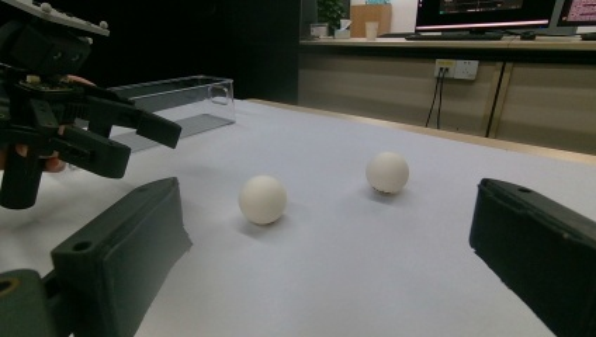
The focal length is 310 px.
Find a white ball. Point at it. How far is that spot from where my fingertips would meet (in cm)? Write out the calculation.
Where the fingertips would meet: at (321, 186), depth ≈ 11.2 cm
White ball: at (263, 195), depth ≈ 23.6 cm
Ahead = object depth − fingertip depth = 23.6 − 11.2 = 12.4 cm
Right of the fingertips ≈ -3.5 cm
Down from the fingertips ≈ 1.5 cm
Distance = √(ahead² + right² + down²) = √(12.4² + (-3.5)² + 1.5²) = 13.0 cm
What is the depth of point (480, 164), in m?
0.347
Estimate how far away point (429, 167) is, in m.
0.346
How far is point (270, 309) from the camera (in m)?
0.178
